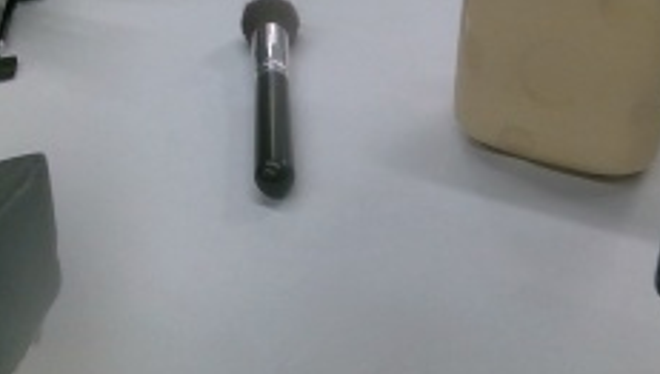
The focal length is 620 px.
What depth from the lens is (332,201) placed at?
0.809 ft

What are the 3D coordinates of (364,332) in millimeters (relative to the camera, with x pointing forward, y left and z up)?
(196, -10, -44)

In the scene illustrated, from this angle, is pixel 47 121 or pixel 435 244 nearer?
pixel 435 244

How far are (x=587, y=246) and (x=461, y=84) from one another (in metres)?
0.081

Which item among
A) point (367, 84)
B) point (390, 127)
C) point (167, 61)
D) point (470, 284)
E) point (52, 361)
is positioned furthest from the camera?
point (167, 61)

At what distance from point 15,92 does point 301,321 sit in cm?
22.0

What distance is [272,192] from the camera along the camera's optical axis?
9.64 inches

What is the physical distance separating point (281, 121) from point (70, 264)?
0.103m

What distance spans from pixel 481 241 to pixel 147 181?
0.136m

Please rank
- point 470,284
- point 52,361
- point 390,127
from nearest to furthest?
point 52,361
point 470,284
point 390,127

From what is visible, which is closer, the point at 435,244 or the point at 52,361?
the point at 52,361

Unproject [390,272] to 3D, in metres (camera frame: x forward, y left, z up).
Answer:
(0.216, -0.020, -0.029)

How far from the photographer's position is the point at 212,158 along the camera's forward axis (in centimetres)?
27.1

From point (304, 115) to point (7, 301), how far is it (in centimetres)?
22.9

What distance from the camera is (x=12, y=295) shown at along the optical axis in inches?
2.94

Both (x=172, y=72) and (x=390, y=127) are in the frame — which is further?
(x=172, y=72)

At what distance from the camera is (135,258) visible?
223 mm

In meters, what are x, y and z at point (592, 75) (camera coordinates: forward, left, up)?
(0.222, -0.093, 0.040)

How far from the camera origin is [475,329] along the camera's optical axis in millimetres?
196

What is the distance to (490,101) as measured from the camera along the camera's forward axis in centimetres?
25.1

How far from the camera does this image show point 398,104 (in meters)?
0.304

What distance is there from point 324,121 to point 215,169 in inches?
2.34

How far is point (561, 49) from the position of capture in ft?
0.728
